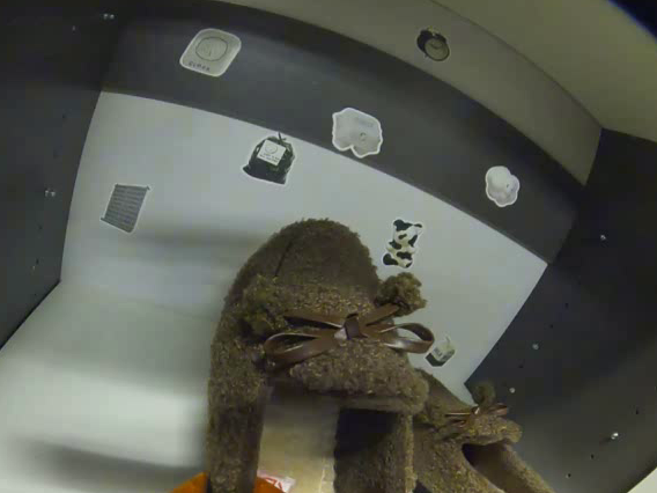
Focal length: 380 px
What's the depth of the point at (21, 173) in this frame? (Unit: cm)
Approx. 15.0 cm.
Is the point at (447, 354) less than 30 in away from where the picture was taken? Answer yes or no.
Yes.
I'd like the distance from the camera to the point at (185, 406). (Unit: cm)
Approx. 20.7 cm.
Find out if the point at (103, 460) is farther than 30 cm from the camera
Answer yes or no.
No.
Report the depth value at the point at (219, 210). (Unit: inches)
Approx. 11.2 in.
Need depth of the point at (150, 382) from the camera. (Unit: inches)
Approx. 8.3 in.
